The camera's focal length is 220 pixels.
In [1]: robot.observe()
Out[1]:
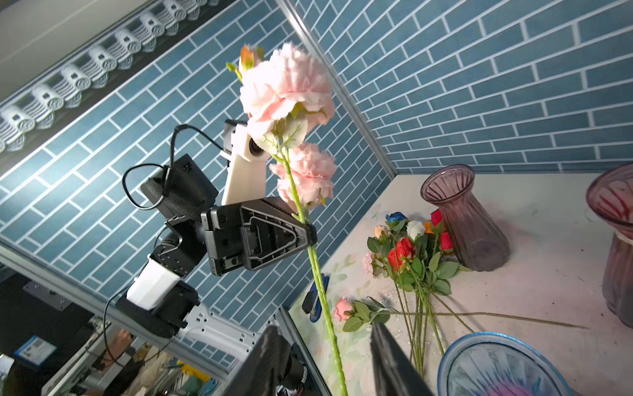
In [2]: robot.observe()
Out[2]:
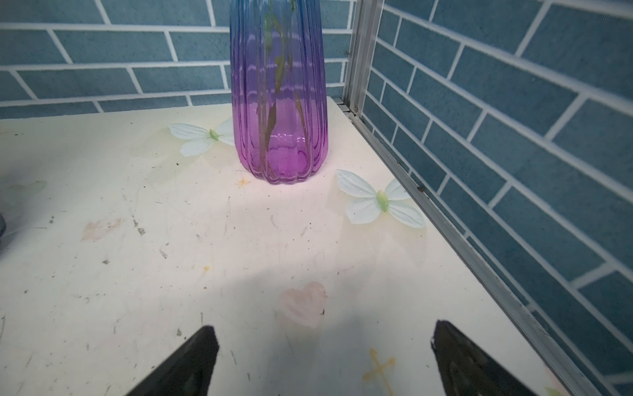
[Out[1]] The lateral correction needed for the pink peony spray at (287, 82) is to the left.
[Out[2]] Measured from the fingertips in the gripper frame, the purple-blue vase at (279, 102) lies 39 millimetres to the left, 75 millimetres up and 174 millimetres forward.
